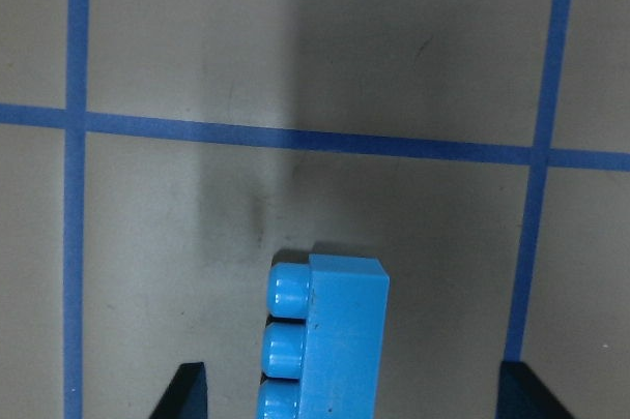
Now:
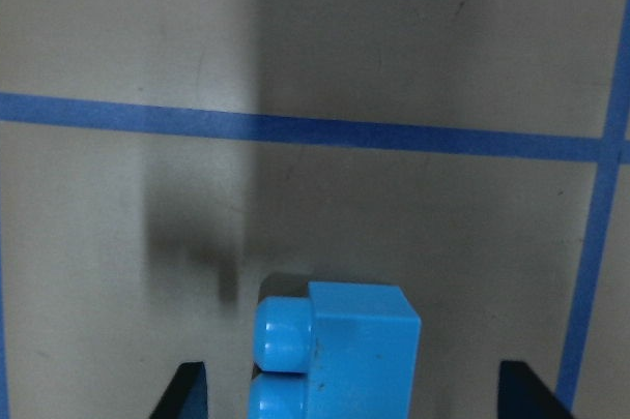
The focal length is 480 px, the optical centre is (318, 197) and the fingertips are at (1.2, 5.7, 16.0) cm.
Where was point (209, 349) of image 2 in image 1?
[233, 305]
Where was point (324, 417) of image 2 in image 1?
[318, 350]
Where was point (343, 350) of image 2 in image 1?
[332, 299]
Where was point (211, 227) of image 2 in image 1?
[238, 211]
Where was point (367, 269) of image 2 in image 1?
[353, 245]
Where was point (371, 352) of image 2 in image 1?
[352, 301]
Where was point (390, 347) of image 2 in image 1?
[366, 297]
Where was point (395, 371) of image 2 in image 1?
[370, 316]
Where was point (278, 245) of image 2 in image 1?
[287, 226]
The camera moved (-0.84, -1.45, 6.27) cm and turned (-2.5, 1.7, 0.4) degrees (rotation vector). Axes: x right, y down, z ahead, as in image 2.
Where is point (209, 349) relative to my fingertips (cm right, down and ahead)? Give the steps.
Same point in image 1: (233, 305)
Lens distortion: small
Corrected for the turn = (233, 305) rotated by (2.5, -1.7, -0.4) degrees = (220, 284)
Shift in y = 284 - 349 = -65 px
Pixels from centre = 284 - 197 = 87 px
Depth = (focal length × move down - pixels from centre × move ahead) / shift = (480 × (-1.45) - 87 × 6.27) / (-65) = (-696 - 545.49) / (-65) = -1241.49 / (-65) = 19.1 cm
Right of the camera = (x - centre x) × depth / focal length = (209 - 318) × 19.1 / 480 = -4.3 cm
Down from the camera = (y - centre y) × depth / focal length = (349 - 197) × 19.1 / 480 = 6.0 cm
From the fingertips = (right, down, depth) - fingertips = (-4.3, 6.0, 19.1) - (1.2, 5.7, 16.0) = (-5.5, 0.3, 3.1) cm
Would closing now pinch that exact spot? no
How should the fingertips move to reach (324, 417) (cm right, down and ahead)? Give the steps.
Same point in image 1: (318, 350)
Lens distortion: small
Corrected for the turn = (318, 350) rotated by (2.5, -1.7, -0.4) degrees = (305, 327)
Shift in y = 327 - 417 = -90 px
Pixels from centre = 327 - 197 = 130 px
Depth = (focal length × move down - pixels from centre × move ahead) / shift = (480 × (-1.45) - 130 × 6.27) / (-90) = (-696 - 815.1) / (-90) = -1511.1 / (-90) = 16.8 cm
Right of the camera = (x - centre x) × depth / focal length = (324 - 318) × 16.8 / 480 = 0.2 cm
Down from the camera = (y - centre y) × depth / focal length = (417 - 197) × 16.8 / 480 = 7.7 cm
From the fingertips = (right, down, depth) - fingertips = (0.2, 7.7, 16.8) - (1.2, 5.7, 16.0) = (-1.0, 2.0, 0.8) cm
Would closing now pinch that exact spot? no
